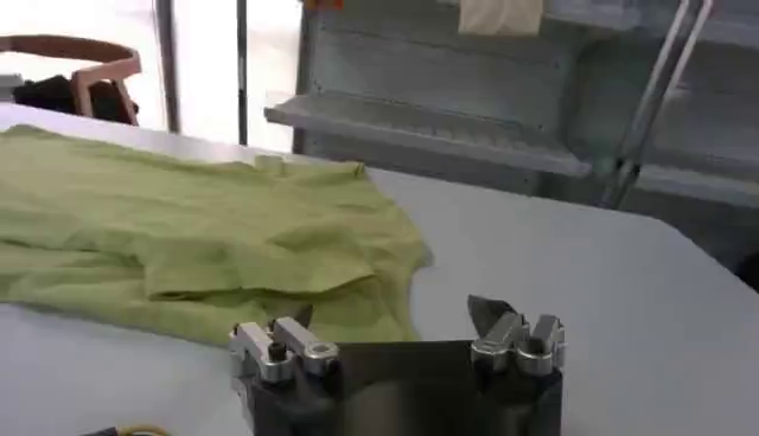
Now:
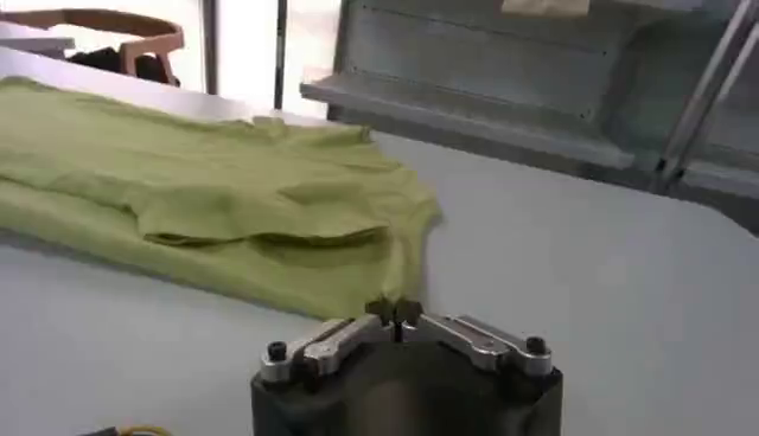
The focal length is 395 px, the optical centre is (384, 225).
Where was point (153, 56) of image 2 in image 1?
[109, 82]
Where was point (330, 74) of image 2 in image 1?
[294, 95]
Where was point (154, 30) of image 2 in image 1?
[107, 55]
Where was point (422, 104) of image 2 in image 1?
[388, 124]
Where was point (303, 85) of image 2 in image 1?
[267, 109]
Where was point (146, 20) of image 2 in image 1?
[97, 45]
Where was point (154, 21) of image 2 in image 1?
[107, 46]
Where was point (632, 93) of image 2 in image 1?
[585, 103]
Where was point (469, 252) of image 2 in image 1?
[442, 291]
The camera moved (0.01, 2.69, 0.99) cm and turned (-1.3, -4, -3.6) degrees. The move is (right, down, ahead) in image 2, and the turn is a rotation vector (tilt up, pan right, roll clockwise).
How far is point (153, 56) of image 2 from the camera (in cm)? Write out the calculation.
Match in image 1: (109, 82)
Lens distortion: small
With the camera's turn undone = (109, 82) rotated by (1.3, 4, 3.6) degrees = (155, 63)
Shift in y = 63 − 56 = 7 px, too small to triangulate
Estimated depth ≈ 146.9 cm
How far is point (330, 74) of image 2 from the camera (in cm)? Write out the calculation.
Match in image 1: (294, 95)
Lens distortion: small
With the camera's turn undone = (294, 95) rotated by (1.3, 4, 3.6) degrees = (331, 82)
Shift in y = 82 − 74 = 8 px, too small to triangulate
Estimated depth ≈ 122.8 cm
